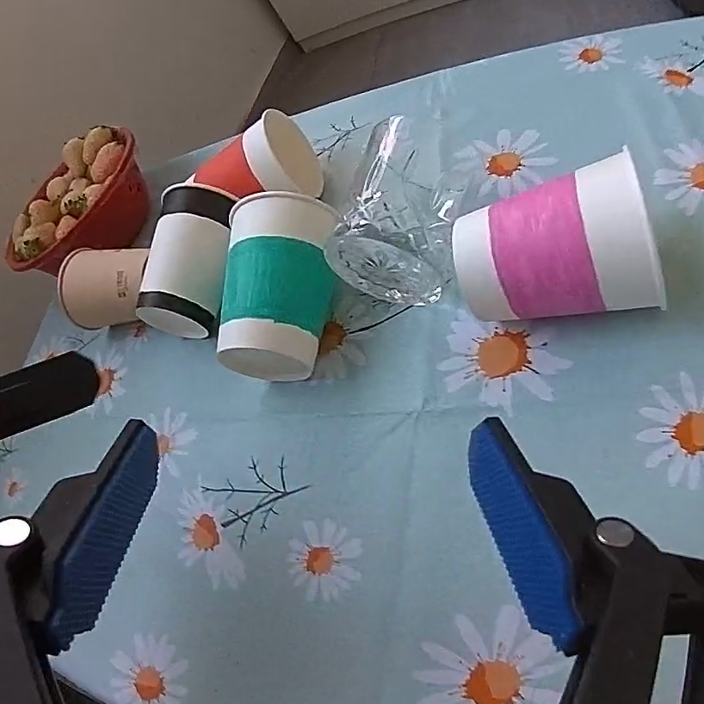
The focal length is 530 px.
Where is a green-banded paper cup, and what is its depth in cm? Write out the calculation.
Position in the image: (279, 280)
Opposite edges: (225, 281), (333, 292)
Size in the image = sqrt((333 - 225)**2 + (292 - 281)**2) = 109 px
True size ~ 6.0 cm
Depth = focal length * true size / size in the image = 530 * 6.0 / 109 = 29.2 cm
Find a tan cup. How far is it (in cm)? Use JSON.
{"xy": [97, 280], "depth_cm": 38.7}
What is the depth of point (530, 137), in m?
0.321
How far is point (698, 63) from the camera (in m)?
0.274
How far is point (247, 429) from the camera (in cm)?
30.5
